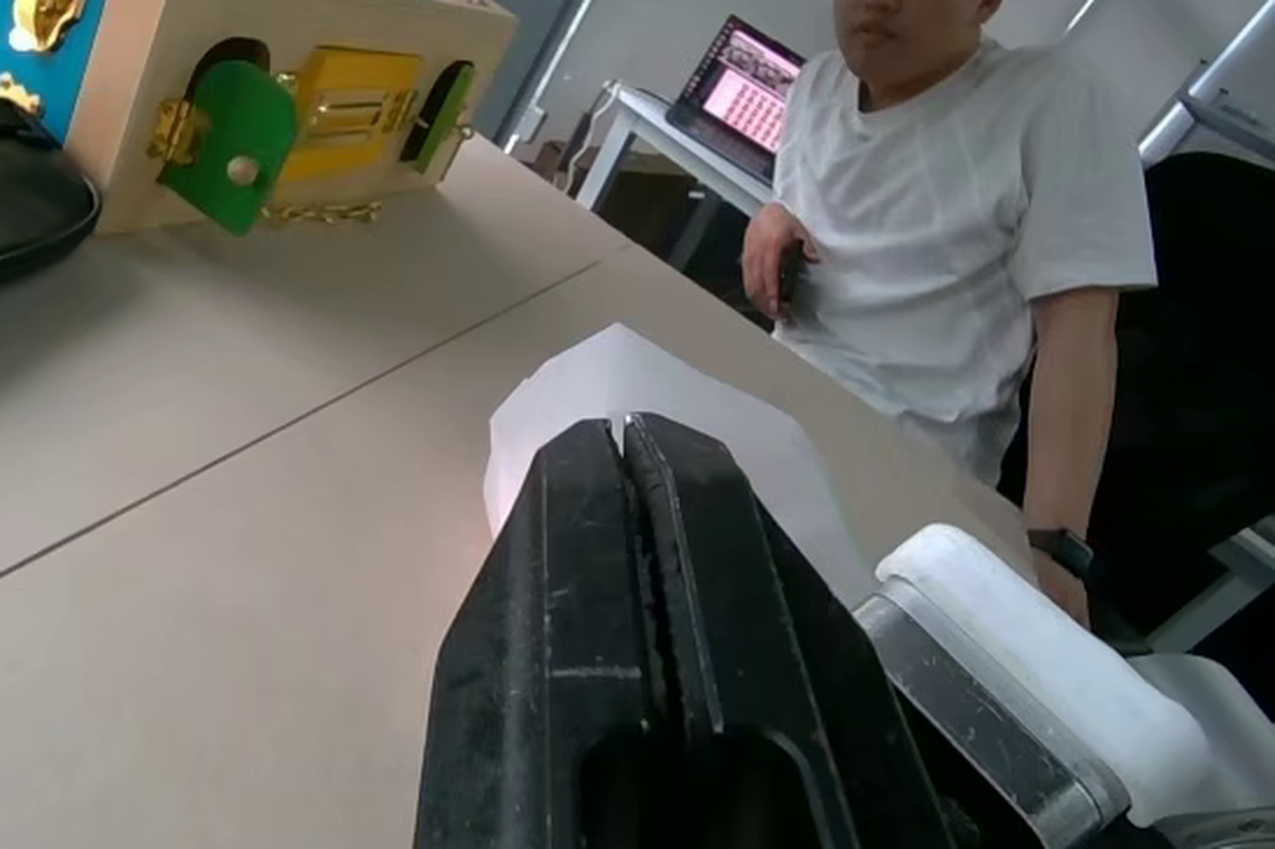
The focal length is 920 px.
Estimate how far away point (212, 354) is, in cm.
37.4
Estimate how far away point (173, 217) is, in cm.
43.6
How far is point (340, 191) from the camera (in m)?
0.532
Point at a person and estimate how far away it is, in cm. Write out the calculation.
Location: (950, 203)
Endpoints: (774, 183), (1153, 257)
Size in pixels = √((1153 − 774)² + (257 − 183)²) = 386 px
Physical size ≈ 44.5 cm
Distance from the camera = focal length × physical size / size in pixels = 920 × 44.5 / 386 = 106.1 cm
